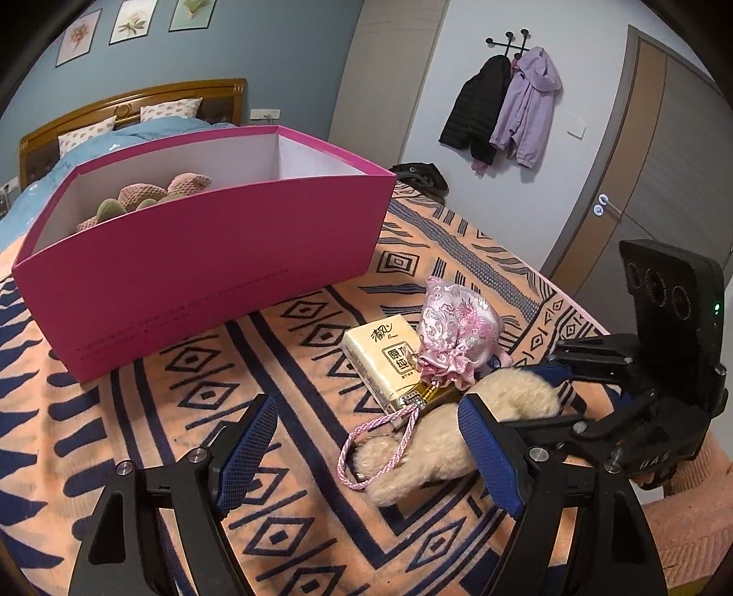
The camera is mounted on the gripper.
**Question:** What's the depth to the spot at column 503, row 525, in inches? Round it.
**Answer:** approx. 5 inches

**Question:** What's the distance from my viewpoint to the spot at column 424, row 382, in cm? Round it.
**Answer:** approx. 17 centimetres

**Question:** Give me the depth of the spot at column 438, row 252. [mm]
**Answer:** approx. 363 millimetres

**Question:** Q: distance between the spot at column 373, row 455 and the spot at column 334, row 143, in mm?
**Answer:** approx. 2549 millimetres

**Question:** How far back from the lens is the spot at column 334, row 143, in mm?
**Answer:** approx. 2080 millimetres

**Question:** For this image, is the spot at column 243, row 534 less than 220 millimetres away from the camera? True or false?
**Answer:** true

